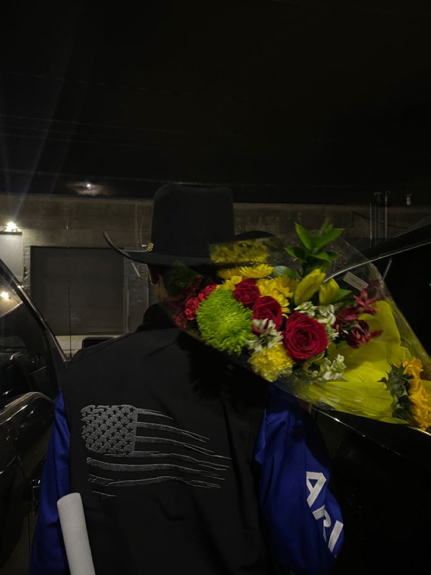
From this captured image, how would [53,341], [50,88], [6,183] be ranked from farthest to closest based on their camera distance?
[6,183] → [50,88] → [53,341]

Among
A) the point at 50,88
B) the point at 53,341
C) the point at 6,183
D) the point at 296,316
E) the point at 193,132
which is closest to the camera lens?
the point at 296,316

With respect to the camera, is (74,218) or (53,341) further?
(74,218)

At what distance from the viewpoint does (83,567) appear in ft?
2.91

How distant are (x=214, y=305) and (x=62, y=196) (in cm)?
740

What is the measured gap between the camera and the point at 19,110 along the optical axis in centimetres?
481

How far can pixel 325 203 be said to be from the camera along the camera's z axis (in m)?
8.23

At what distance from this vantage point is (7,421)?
4.33 ft

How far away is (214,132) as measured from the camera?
5400 mm

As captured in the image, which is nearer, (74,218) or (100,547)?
(100,547)

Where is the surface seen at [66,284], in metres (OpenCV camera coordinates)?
(-2.54, -0.06, 7.68)

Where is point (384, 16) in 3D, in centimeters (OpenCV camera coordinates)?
(126, -203, 338)

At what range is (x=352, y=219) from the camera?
789cm

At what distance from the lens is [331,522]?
0.90 m

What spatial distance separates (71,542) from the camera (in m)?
0.89

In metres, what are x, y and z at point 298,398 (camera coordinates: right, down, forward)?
(0.16, 0.21, 0.86)

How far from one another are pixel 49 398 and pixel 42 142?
4.65 m

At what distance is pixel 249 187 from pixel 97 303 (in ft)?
10.4

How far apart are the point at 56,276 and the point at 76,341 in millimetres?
1262

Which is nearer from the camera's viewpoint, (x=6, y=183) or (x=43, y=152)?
(x=43, y=152)

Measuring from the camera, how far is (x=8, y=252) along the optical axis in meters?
7.29

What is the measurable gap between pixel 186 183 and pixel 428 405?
677cm

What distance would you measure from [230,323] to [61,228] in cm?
740
